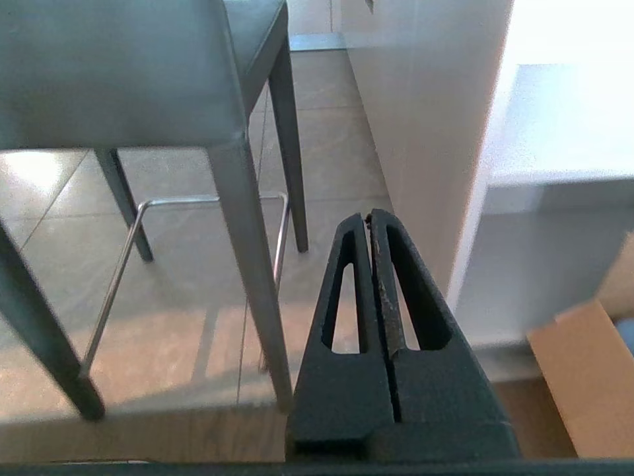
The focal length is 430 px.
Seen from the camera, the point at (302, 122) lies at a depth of 155.6 centimetres.
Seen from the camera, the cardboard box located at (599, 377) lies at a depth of 56.0 centimetres.
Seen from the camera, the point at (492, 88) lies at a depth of 40.9 centimetres.
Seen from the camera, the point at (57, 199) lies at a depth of 127.1 centimetres.
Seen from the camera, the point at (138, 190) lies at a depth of 129.2 centimetres.
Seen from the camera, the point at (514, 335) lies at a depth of 70.0 centimetres.
